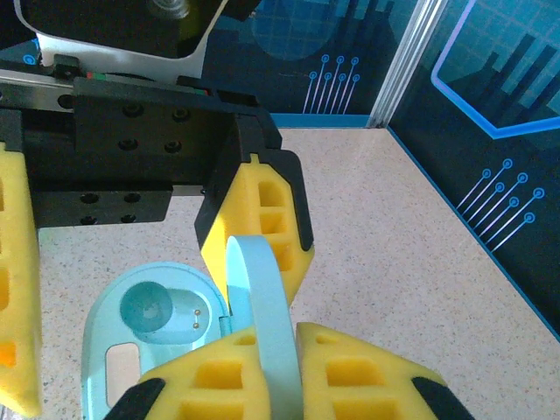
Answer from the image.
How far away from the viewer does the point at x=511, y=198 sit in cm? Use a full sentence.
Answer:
From where the picture was taken, the point at x=511, y=198 is about 59.0 centimeters away.
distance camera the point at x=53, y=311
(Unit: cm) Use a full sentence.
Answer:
The camera's distance to the point at x=53, y=311 comes out to 39.5 centimeters.
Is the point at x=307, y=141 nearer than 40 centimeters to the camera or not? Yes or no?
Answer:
No
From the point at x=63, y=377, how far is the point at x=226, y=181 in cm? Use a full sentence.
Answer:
From the point at x=63, y=377 to the point at x=226, y=181 it is 35.1 centimeters.
